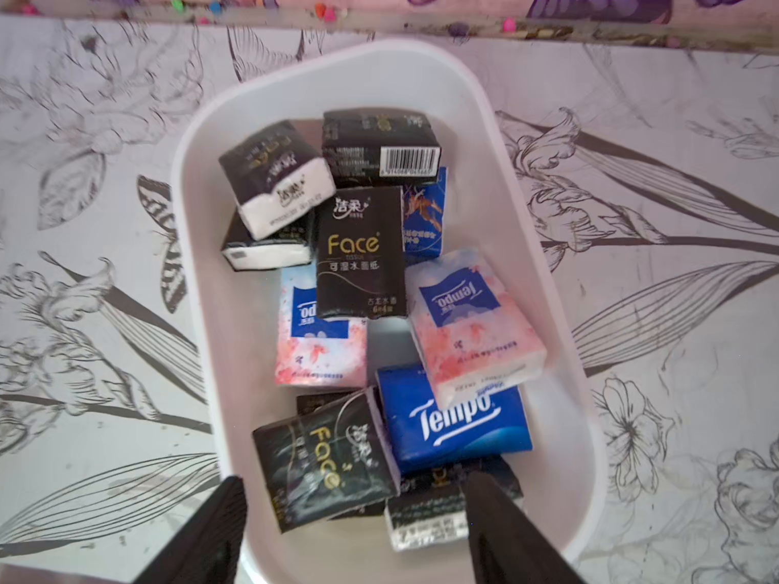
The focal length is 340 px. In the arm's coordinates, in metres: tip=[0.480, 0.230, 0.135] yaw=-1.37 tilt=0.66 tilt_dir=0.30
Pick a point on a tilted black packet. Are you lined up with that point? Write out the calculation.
Tilted black packet: pixel (324, 460)
Going straight down, the gripper lands at: (367, 443)
Error right in the image: about -0.021 m
Error up in the image: about -0.008 m
Image right, in the arm's axes = (cos(yaw), sin(yaw)) = (cos(-1.37), sin(-1.37)) = (0.199, -0.980)
Image up, in the arm's axes = (-sin(yaw), cos(yaw)) = (0.980, 0.199)
Move = error right * image right + error up * image up = -0.021 * (0.199, -0.980) + (-0.008) * (0.980, 0.199) = (-0.012, 0.019) m
Target = tip + move = (0.480, 0.230) + (-0.012, 0.019) = (0.468, 0.249) m
Length of the move = sqrt((-0.012)^2 + 0.019^2) = 0.022 m
Lined up (within 0.02 m)? 0.022 >= 0.02, so no
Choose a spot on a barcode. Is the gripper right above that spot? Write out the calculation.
Barcode: pixel (407, 159)
Going straight down, the gripper lands at: (367, 443)
Error right in the image: about 0.020 m
Error up in the image: about 0.136 m
Image right, in the arm's axes = (cos(yaw), sin(yaw)) = (cos(-1.37), sin(-1.37)) = (0.199, -0.980)
Image up, in the arm's axes = (-sin(yaw), cos(yaw)) = (0.980, 0.199)
Move = error right * image right + error up * image up = 0.020 * (0.199, -0.980) + 0.136 * (0.980, 0.199) = (0.137, 0.007) m
Target = tip + move = (0.480, 0.230) + (0.137, 0.007) = (0.617, 0.237) m
Length of the move = sqrt(0.137^2 + 0.007^2) = 0.137 m
Lined up (within 0.02 m)? 0.137 >= 0.02, so no
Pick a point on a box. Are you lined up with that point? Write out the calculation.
Box: pixel (220, 318)
Going straight down, the gripper lands at: (367, 443)
Error right in the image: about -0.075 m
Error up in the image: about 0.056 m
Image right, in the arm's axes = (cos(yaw), sin(yaw)) = (cos(-1.37), sin(-1.37)) = (0.199, -0.980)
Image up, in the arm's axes = (-sin(yaw), cos(yaw)) = (0.980, 0.199)
Move = error right * image right + error up * image up = -0.075 * (0.199, -0.980) + 0.056 * (0.980, 0.199) = (0.040, 0.085) m
Target = tip + move = (0.480, 0.230) + (0.040, 0.085) = (0.520, 0.315) m
Length of the move = sqrt(0.040^2 + 0.085^2) = 0.094 m
Lined up (within 0.02 m)? 0.094 >= 0.02, so no
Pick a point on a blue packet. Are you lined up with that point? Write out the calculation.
Blue packet: pixel (453, 423)
Going straight down, the gripper lands at: (367, 443)
Error right in the image: about 0.044 m
Error up in the image: about 0.007 m
Image right, in the arm's axes = (cos(yaw), sin(yaw)) = (cos(-1.37), sin(-1.37)) = (0.199, -0.980)
Image up, in the arm's axes = (-sin(yaw), cos(yaw)) = (0.980, 0.199)
Move = error right * image right + error up * image up = 0.044 * (0.199, -0.980) + 0.007 * (0.980, 0.199) = (0.016, -0.042) m
Target = tip + move = (0.480, 0.230) + (0.016, -0.042) = (0.496, 0.188) m
Length of the move = sqrt(0.016^2 + (-0.042)^2) = 0.045 m
Lined up (within 0.02 m)? 0.045 >= 0.02, so no
